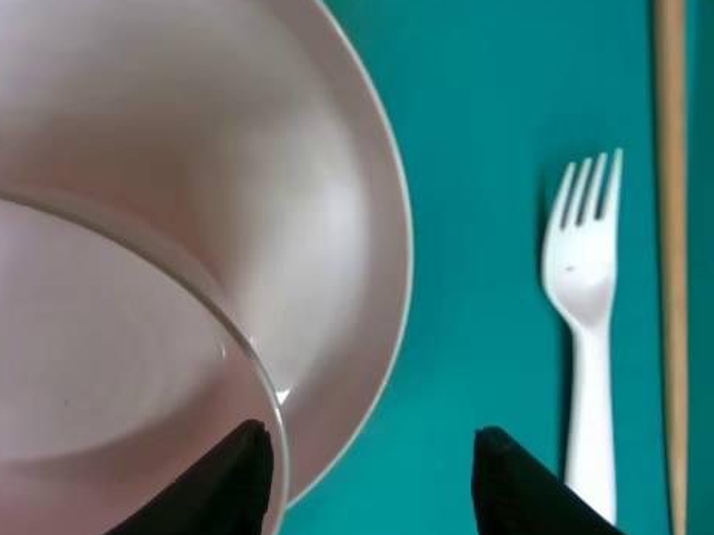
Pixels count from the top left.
> Give me the range from the camera to pixel 228,102. Roughly is fine.
~12 centimeters
> Give me the range from the camera to pixel 294,303. Roughly is fine.
~14 centimeters
> Give me the range from the camera to pixel 519,289. Roughly is fine.
~16 centimeters
> Give me the range from the camera to pixel 480,51. Roughly is fine.
~13 centimeters
> Give me the range from the camera to pixel 216,409. Roughly is fine.
~15 centimeters
> Give me the range from the camera to pixel 271,262. Roughly is fine.
~14 centimeters
> Pixel 171,131 and pixel 519,289: distance? Roughly is fine.
~11 centimeters
> How far would I have to move to get from pixel 216,409 to pixel 271,262 in a straight line? Roughly is fine.
~5 centimeters
